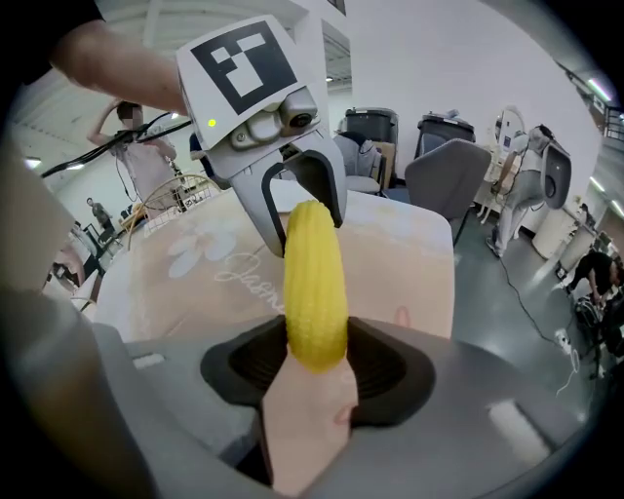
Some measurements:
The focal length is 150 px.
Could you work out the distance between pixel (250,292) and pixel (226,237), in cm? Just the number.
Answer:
14.1
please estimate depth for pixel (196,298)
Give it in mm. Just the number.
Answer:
153
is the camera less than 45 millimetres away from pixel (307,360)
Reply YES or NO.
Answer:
NO
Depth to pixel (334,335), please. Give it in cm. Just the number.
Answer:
8.5
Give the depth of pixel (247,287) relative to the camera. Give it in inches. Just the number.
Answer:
6.5
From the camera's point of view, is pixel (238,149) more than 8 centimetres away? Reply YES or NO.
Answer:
YES
